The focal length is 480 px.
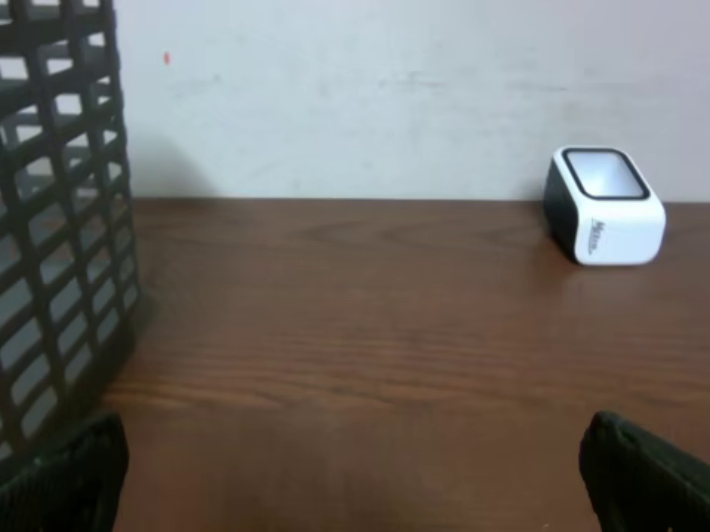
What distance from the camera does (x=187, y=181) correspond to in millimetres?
577

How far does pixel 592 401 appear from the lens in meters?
0.333

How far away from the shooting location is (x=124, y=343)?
345 mm

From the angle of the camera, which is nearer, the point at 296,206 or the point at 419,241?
the point at 419,241

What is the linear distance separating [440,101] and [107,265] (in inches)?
15.52

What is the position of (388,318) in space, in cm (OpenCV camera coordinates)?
(2.8, 4.4, 40.4)

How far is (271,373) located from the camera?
1.136ft

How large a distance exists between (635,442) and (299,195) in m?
0.539

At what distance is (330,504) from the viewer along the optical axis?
0.860 feet

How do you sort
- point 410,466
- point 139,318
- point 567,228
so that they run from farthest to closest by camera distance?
point 567,228
point 139,318
point 410,466

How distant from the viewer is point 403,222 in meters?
0.556

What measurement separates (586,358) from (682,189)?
387 millimetres

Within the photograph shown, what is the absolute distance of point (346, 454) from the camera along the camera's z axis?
0.290 metres

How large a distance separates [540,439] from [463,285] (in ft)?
0.567

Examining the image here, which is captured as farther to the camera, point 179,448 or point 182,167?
point 182,167

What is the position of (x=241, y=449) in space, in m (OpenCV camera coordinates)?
(-0.069, 0.112, 0.290)

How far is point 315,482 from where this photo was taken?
27.4 cm

